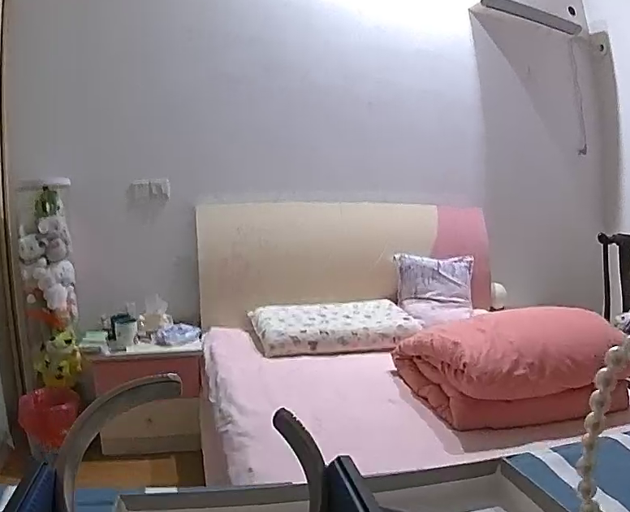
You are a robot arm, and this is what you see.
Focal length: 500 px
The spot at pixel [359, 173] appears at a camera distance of 243.1 cm.
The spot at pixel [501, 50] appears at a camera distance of 266.0 cm.
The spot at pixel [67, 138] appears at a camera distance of 205.6 cm.
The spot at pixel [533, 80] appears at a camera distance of 272.9 cm.
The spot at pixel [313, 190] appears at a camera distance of 237.3 cm.
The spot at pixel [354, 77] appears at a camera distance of 241.3 cm.
